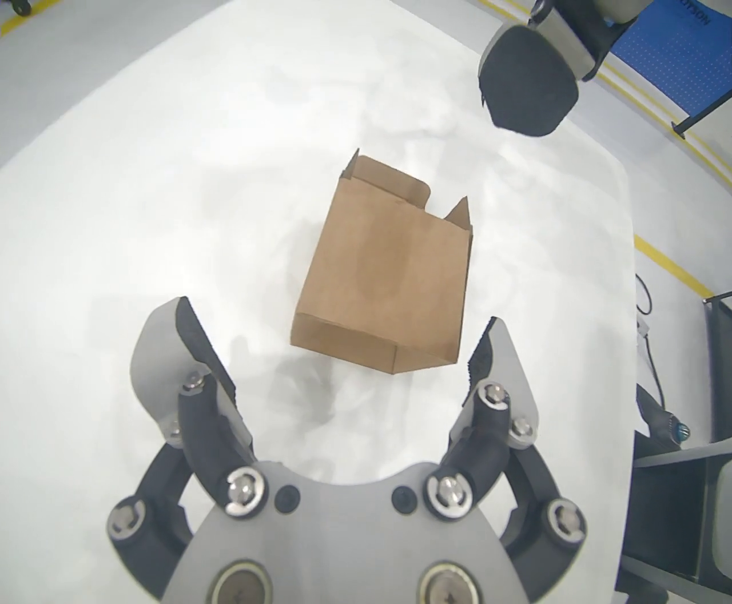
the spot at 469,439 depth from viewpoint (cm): 7.1
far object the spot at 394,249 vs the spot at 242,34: spot at 242,34
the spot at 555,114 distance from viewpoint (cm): 14.4
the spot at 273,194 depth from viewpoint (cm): 22.6
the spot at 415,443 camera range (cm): 19.4
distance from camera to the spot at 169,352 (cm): 8.0
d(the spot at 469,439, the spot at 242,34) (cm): 41.3
